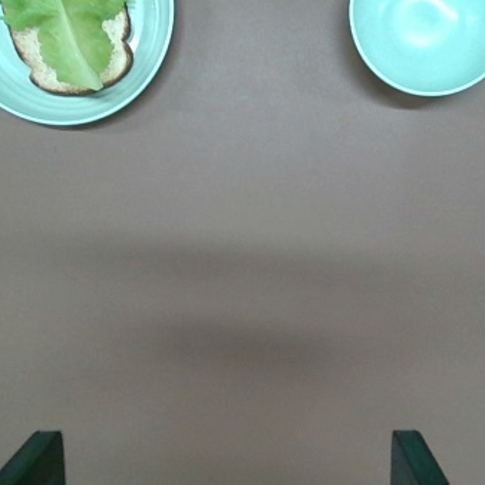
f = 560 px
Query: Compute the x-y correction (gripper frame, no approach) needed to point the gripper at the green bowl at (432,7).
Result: Right 15.6 centimetres and up 22.9 centimetres
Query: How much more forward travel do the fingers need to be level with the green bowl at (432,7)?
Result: Approximately 33.7 centimetres
